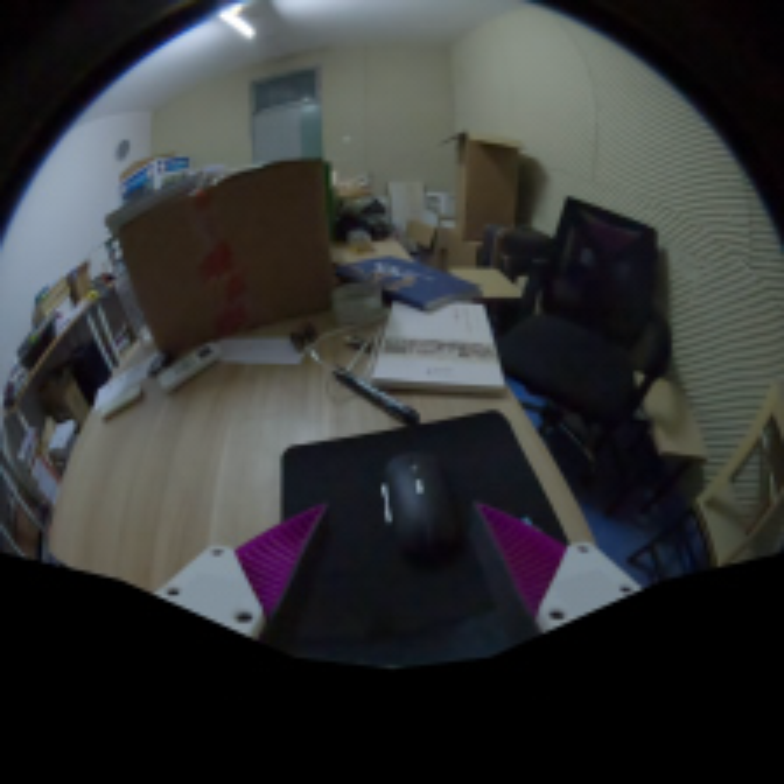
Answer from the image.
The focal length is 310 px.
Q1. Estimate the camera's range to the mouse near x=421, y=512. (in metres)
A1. 0.227 m

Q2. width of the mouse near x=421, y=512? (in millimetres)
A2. 52 mm

